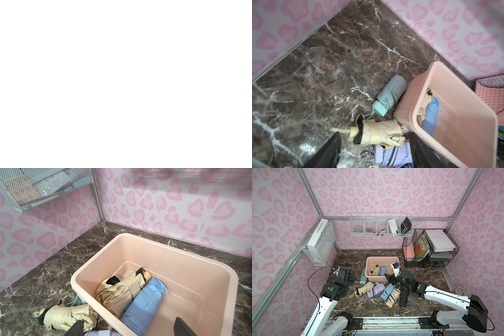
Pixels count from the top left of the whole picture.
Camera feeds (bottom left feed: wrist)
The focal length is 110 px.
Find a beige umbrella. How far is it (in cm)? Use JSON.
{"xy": [120, 290], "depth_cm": 29.6}
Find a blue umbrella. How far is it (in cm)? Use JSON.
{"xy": [144, 306], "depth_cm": 28.8}
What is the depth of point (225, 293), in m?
0.191
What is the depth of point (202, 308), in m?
0.274
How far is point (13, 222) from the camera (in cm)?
45.7
